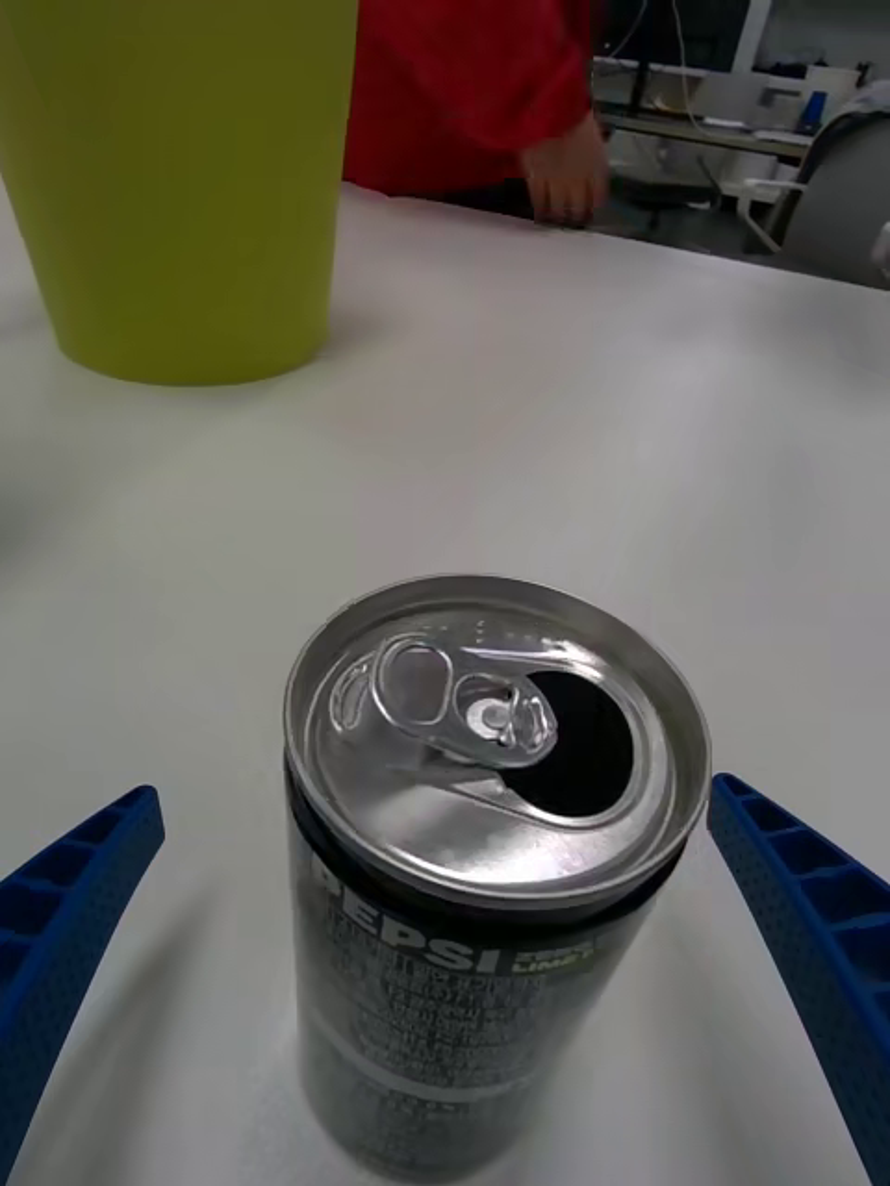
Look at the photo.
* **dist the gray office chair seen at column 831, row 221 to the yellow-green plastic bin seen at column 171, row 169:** 2775 millimeters
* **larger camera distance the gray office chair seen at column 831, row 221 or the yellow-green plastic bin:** the gray office chair
